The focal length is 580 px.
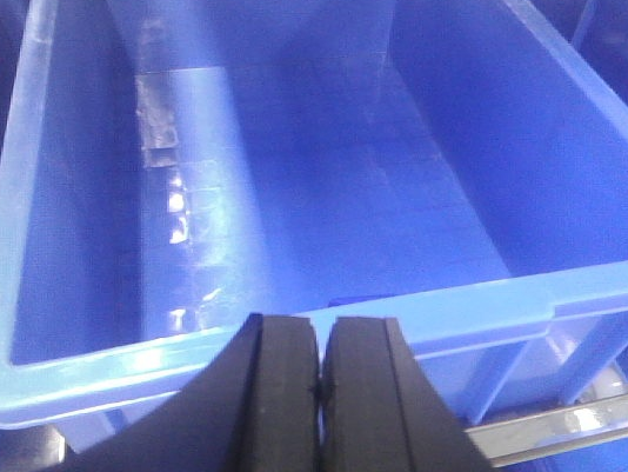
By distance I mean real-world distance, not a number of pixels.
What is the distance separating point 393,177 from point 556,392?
240 millimetres

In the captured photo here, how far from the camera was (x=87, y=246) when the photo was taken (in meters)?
0.370

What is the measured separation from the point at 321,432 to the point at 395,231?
1.363 feet

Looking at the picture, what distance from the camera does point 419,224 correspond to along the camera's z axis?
19.78 inches

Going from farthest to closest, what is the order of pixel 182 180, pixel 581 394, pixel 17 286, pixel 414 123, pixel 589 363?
pixel 414 123 > pixel 182 180 > pixel 581 394 > pixel 589 363 > pixel 17 286

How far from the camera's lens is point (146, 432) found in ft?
0.250

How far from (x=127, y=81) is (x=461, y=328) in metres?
0.480

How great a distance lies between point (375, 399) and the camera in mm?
90

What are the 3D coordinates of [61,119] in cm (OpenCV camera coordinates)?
(-15.6, -7.2, 35.6)

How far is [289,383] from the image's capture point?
0.097m

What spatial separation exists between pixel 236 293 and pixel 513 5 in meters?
0.296

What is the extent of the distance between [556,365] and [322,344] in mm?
172

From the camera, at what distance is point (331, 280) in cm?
46.0

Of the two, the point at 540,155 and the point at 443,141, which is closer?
the point at 540,155

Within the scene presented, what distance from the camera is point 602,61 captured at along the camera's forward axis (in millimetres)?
531

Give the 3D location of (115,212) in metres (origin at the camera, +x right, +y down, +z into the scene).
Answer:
(-0.162, -0.019, 0.472)

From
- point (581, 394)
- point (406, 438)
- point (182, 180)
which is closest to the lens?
point (406, 438)

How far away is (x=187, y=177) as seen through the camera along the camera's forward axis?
1.740 feet

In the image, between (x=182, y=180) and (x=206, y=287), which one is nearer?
(x=206, y=287)

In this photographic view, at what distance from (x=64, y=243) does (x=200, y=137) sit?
0.269m

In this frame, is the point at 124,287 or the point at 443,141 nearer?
the point at 124,287

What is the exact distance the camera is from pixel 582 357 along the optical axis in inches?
13.10

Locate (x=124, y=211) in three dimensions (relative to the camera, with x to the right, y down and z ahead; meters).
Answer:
(-0.160, -0.021, 0.487)
